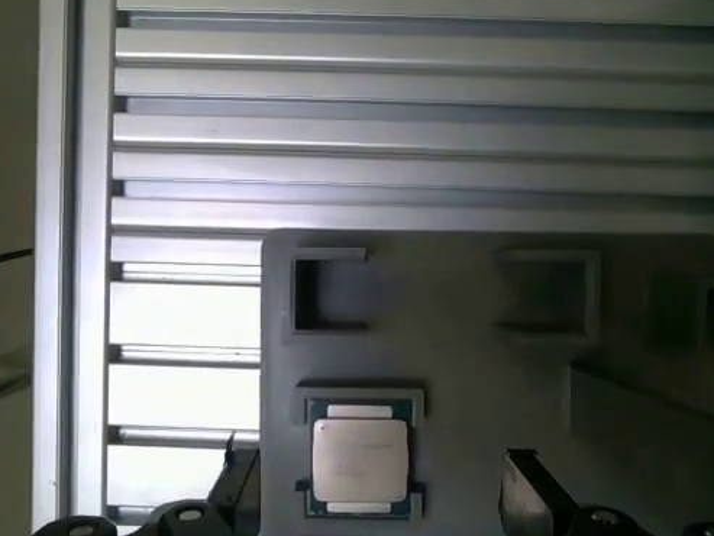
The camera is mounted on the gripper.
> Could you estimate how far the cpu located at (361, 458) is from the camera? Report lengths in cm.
25.1 cm
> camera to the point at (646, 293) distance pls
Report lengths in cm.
26.9 cm
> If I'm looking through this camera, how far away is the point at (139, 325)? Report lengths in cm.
27.0 cm
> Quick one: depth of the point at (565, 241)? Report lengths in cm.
27.0 cm
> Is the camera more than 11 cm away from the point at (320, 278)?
yep
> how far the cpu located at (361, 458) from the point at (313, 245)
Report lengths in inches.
3.9 in
